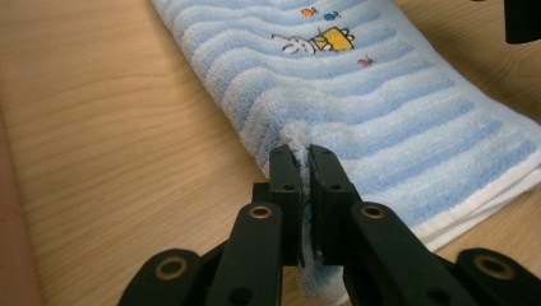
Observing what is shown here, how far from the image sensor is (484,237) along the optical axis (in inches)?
4.68

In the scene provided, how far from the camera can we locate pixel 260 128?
118mm

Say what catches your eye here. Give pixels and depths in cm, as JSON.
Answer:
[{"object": "towel", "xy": [384, 121], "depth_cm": 15.2}]

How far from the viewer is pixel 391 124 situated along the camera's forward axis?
0.493ft

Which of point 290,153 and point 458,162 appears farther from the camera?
point 458,162

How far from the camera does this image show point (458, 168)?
13.2 cm

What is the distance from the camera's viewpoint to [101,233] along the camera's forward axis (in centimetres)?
11.2

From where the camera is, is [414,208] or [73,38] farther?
[73,38]

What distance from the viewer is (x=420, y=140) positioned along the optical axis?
0.471 ft

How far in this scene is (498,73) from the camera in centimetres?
20.8

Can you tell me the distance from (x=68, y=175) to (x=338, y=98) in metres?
0.141

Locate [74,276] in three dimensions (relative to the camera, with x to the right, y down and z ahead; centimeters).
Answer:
(-7.3, 4.6, 10.2)

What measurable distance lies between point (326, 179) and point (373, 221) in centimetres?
2.0

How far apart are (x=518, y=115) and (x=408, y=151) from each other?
0.250 feet

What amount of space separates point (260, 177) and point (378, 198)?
0.052m

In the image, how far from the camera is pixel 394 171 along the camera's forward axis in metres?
0.129

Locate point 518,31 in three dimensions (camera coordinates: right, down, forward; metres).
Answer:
(0.161, -0.079, 0.179)
